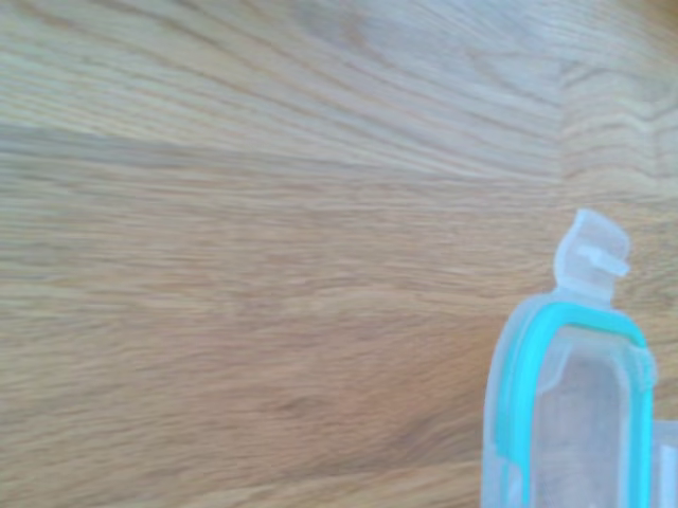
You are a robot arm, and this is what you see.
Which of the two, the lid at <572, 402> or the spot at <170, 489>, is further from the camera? The lid at <572, 402>
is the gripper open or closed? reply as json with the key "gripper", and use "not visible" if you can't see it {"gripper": "not visible"}
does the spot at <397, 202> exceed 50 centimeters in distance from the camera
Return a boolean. False
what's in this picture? a slightly blurry view of a wood-grain surface with a clear plastic lid that has a turquoise seal and flip-out clips, partly cut off at the bottom right.
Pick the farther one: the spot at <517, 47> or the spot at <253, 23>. The spot at <517, 47>
